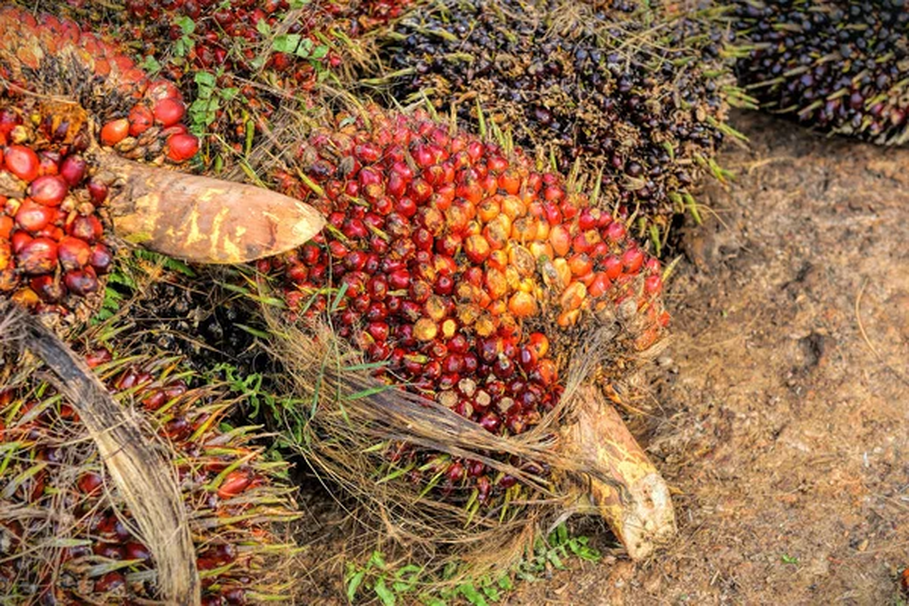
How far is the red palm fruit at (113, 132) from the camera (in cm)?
241.6
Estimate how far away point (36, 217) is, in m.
2.146
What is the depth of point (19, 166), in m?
2.150
